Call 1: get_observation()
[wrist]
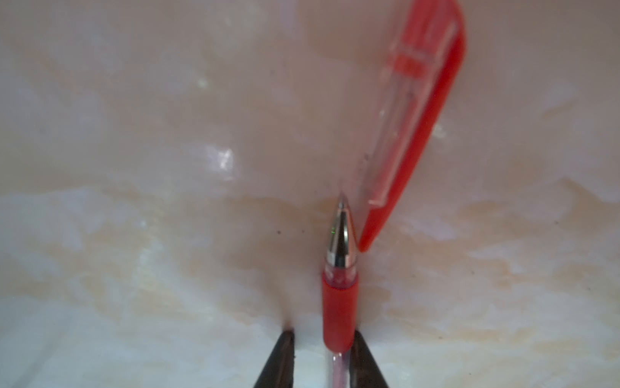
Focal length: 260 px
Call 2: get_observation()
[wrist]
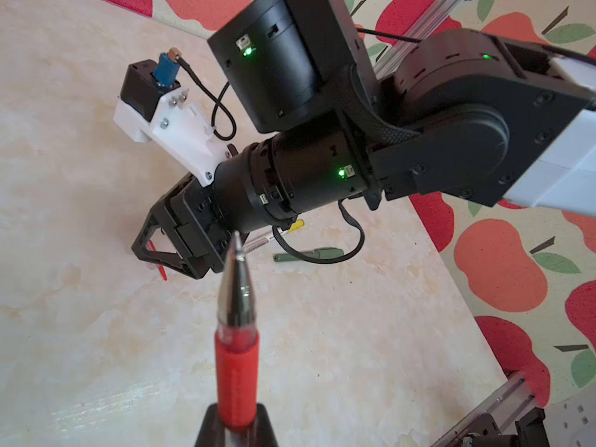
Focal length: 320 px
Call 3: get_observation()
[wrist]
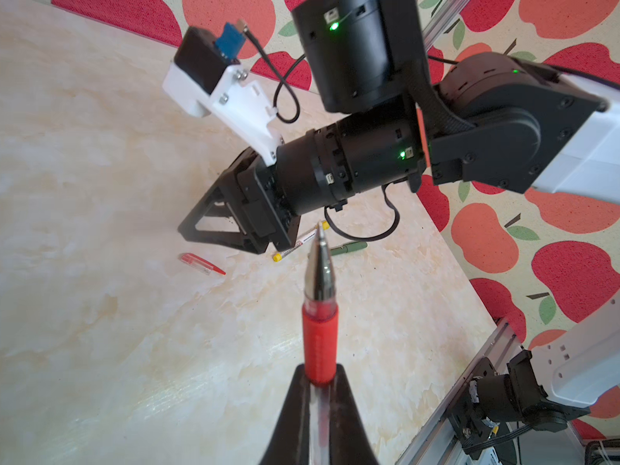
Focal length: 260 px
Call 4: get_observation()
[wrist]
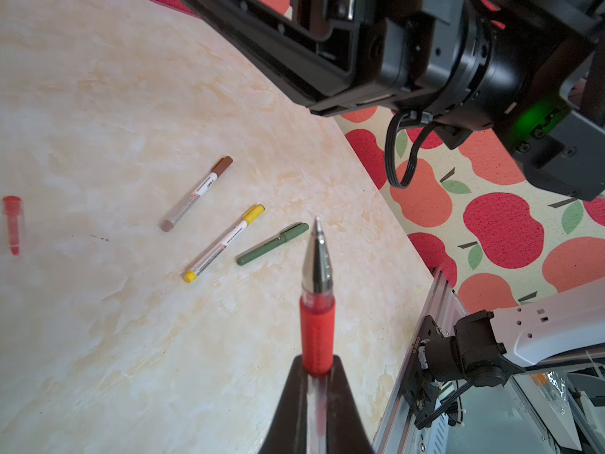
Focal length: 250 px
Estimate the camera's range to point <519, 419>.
Approximately 61.0 cm.
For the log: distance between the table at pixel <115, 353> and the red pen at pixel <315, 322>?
Approximately 22.1 cm.
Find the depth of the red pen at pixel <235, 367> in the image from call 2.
Approximately 7.0 cm.
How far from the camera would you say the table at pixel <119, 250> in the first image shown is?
Approximately 7.5 cm.
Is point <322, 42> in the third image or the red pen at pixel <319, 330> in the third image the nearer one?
The red pen at pixel <319, 330> in the third image.
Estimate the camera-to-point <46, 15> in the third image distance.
Approximately 37.0 cm.
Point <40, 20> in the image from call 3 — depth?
Approximately 36.1 cm.
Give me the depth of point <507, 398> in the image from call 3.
Approximately 40.4 cm.
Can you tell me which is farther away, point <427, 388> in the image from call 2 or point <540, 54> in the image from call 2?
Point <427, 388> in the image from call 2.
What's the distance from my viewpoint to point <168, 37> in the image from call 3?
Approximately 50.6 cm.
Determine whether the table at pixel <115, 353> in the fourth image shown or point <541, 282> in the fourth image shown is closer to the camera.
The table at pixel <115, 353> in the fourth image shown.
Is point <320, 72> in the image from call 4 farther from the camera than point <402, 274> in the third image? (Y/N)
N.
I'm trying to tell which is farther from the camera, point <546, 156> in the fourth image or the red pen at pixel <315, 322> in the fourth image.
Point <546, 156> in the fourth image.
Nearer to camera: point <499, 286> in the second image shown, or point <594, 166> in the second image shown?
Point <594, 166> in the second image shown.
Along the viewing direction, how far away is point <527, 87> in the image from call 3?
Approximately 13.7 cm.
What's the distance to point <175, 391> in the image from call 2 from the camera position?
Approximately 27.2 cm.
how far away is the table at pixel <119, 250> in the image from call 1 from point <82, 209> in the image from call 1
Approximately 1.4 cm.
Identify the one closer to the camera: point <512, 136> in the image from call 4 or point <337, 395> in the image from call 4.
Point <337, 395> in the image from call 4.
